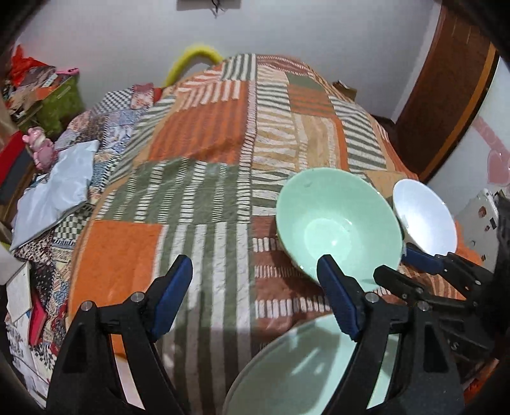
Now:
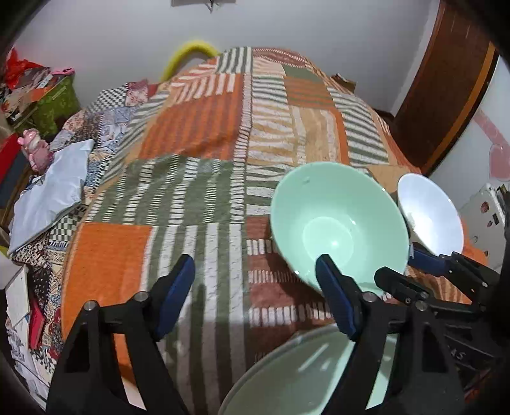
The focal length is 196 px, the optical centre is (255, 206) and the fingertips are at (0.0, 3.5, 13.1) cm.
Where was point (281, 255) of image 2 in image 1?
[285, 252]
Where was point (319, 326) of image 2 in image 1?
[319, 317]
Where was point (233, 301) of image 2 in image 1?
[240, 294]
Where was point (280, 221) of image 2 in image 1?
[285, 221]
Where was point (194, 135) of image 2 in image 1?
[202, 140]
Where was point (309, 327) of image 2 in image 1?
[309, 317]
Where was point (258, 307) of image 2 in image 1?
[263, 299]
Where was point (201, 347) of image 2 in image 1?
[210, 337]
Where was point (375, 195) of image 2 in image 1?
[371, 199]
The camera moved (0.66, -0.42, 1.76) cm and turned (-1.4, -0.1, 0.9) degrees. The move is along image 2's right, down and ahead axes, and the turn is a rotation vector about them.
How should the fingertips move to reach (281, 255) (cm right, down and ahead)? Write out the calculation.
Match in image 1: (285, 252)
Lens distortion: too large to triangulate
Depth: about 13.6 cm
Right of the camera = (x - centre x) * depth / focal length = (281 - 255) * 13.6 / 196 = 1.8 cm
Down from the camera = (y - centre y) * depth / focal length = (255 - 206) * 13.6 / 196 = 3.4 cm
From the fingertips = (right, down, depth) - fingertips = (1.8, 3.4, 13.6) - (0.0, 3.5, 13.1) = (1.8, -0.1, 0.5) cm
Between the fingers? maybe
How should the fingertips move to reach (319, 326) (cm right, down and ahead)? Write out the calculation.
Match in image 1: (319, 317)
Lens distortion: too large to triangulate
Depth: about 14.1 cm
Right of the camera: about 5.6 cm
Down from the camera: about 10.5 cm
From the fingertips = (right, down, depth) - fingertips = (5.6, 10.5, 14.1) - (0.0, 3.5, 13.1) = (5.6, 7.0, 1.0) cm
Between the fingers? no
